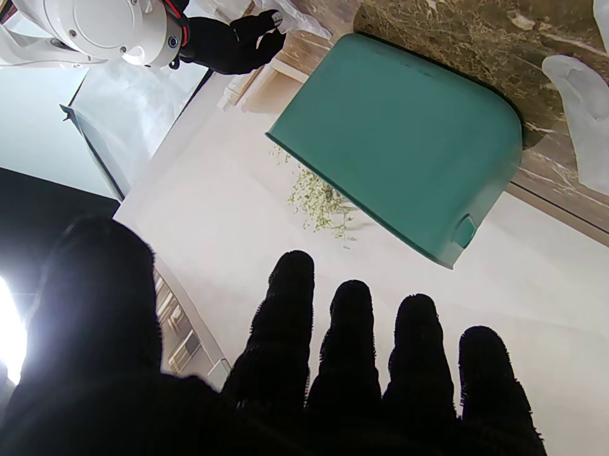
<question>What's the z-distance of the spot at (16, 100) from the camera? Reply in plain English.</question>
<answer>From the viewpoint of this photo, the spot at (16, 100) is 2290 millimeters away.</answer>
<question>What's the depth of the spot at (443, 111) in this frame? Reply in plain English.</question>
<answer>From the viewpoint of this photo, the spot at (443, 111) is 297 millimeters away.</answer>
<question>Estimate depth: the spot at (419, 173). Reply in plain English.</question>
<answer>The camera sees the spot at (419, 173) at a depth of 297 millimeters.</answer>
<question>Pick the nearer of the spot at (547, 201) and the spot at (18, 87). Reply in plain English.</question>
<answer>Out of the spot at (547, 201) and the spot at (18, 87), closest to the camera is the spot at (547, 201).</answer>
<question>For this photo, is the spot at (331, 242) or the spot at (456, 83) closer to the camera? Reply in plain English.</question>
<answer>Of the spot at (331, 242) and the spot at (456, 83), nearest the camera position is the spot at (456, 83).</answer>
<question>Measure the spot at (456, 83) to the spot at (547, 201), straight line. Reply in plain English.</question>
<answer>The spot at (547, 201) lies at a distance from the spot at (456, 83) of about 274 millimeters.</answer>
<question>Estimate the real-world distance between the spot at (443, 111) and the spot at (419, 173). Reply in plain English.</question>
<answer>The vector from the spot at (443, 111) to the spot at (419, 173) has a length of 58 millimeters.</answer>
